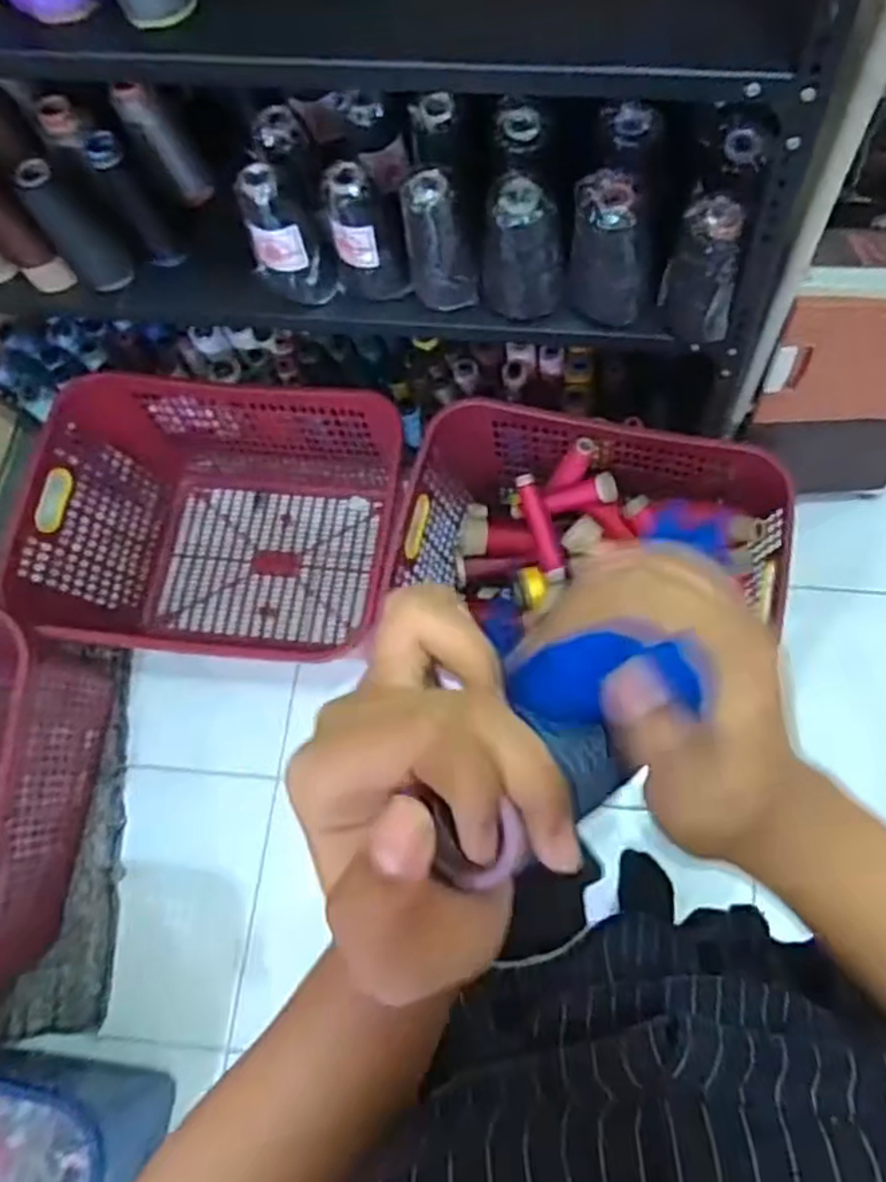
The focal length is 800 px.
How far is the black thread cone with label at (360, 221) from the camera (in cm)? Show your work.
Opposite edges: (345, 159), (382, 301)
True size: about 17.4 cm
Size in pixels = sqrt((382 - 345)^2 + (301 - 159)^2) = 147 px
Distance from the camera = focal length * true size / size in pixels = 800 * 17.4 / 147 = 94.7 cm
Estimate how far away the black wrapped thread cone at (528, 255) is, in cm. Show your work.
Opposite edges: (523, 173), (522, 321)
True size: about 16.9 cm
Size in pixels = sqrt((523 - 522)^2 + (321 - 173)^2) = 148 px
Distance from the camera = focal length * true size / size in pixels = 800 * 16.9 / 148 = 91.4 cm
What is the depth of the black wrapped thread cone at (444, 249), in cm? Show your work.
Opposite edges: (423, 167), (451, 312)
True size: about 17.3 cm
Size in pixels = sqrt((451 - 423)^2 + (312 - 167)^2) = 148 px
Distance from the camera = focal length * true size / size in pixels = 800 * 17.3 / 148 = 93.5 cm
